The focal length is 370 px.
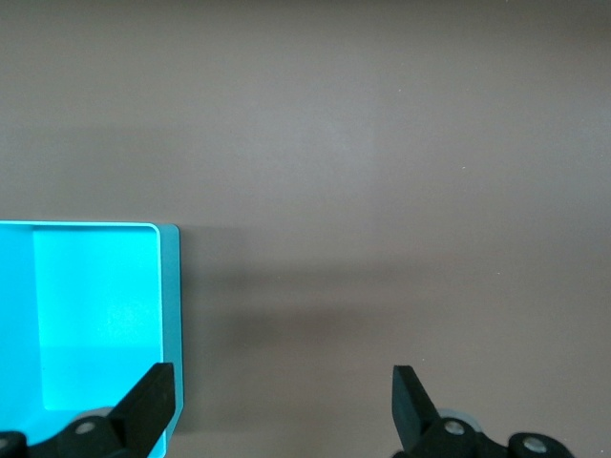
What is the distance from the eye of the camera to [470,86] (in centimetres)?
55.6

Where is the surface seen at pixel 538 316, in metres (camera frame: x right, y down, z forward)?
(0.373, 0.134, 0.593)

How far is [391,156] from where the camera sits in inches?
22.19

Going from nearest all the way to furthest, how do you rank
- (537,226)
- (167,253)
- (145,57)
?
1. (167,253)
2. (145,57)
3. (537,226)

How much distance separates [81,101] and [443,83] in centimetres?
54.2

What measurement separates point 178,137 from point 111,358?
0.361m

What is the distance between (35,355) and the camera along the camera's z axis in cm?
56.8

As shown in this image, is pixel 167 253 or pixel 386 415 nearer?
pixel 167 253

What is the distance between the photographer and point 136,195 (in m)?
0.561

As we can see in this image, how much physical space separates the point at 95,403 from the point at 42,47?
1.799 ft

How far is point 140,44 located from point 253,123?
20.0 centimetres

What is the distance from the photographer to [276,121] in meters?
0.555

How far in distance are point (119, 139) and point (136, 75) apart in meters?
0.098

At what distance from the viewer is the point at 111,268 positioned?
568 mm

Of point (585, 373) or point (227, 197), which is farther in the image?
point (585, 373)

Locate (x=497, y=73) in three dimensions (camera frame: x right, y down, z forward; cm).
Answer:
(28.6, -24.1, 55.5)

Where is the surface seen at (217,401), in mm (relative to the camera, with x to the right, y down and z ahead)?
(-148, 272, 596)

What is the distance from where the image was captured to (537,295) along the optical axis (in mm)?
590

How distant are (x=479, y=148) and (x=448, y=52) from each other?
151 millimetres

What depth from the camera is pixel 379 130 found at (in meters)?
0.559

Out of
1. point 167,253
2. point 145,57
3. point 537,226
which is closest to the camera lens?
point 167,253

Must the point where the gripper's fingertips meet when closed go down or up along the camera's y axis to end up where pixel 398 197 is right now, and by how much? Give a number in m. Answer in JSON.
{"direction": "up", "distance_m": 0.116}

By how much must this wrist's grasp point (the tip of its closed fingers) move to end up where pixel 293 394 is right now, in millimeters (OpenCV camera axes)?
(-14, 199, 433)

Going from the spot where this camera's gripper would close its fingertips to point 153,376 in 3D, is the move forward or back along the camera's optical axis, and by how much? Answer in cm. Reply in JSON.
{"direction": "back", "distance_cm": 2.9}

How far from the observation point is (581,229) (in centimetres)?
58.1

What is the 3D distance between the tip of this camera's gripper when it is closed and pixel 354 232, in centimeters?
42.2
